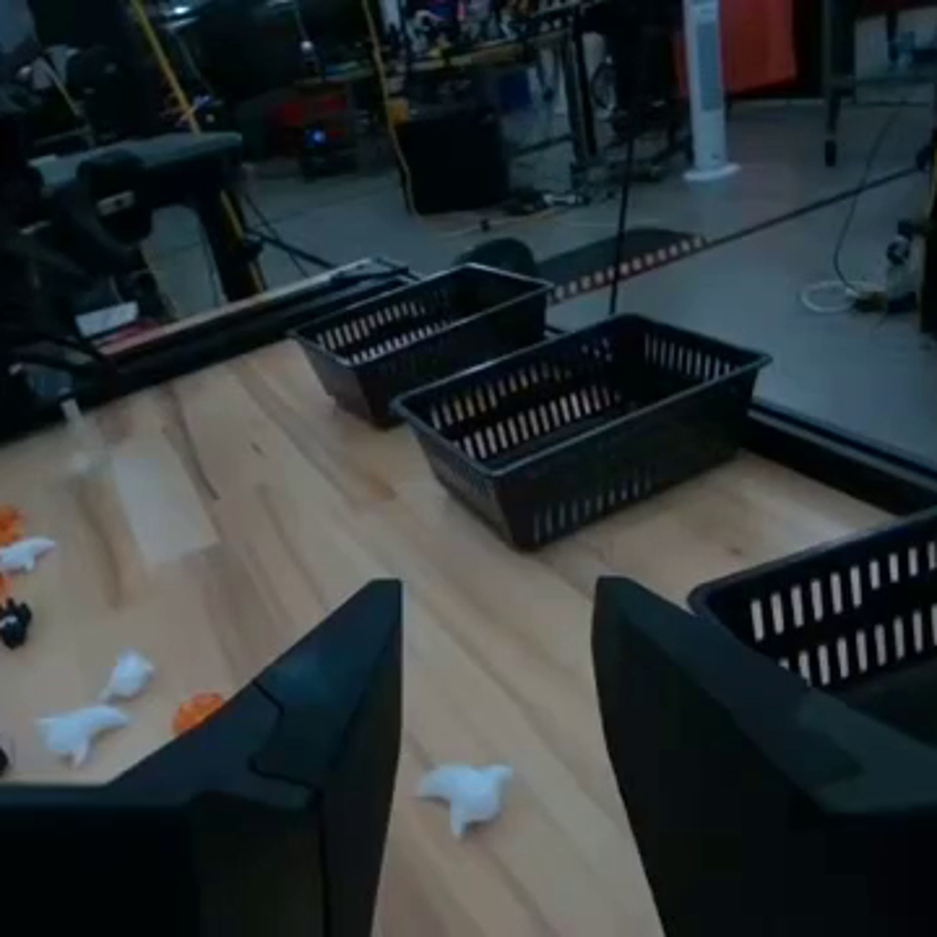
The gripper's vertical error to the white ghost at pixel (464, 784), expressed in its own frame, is 0.14m down.
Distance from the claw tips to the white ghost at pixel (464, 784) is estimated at 0.19m.
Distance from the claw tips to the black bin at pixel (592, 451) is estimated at 0.27m.
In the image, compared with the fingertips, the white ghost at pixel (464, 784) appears lower.
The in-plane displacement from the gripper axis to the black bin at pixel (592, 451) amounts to 0.06m right and 0.07m down.
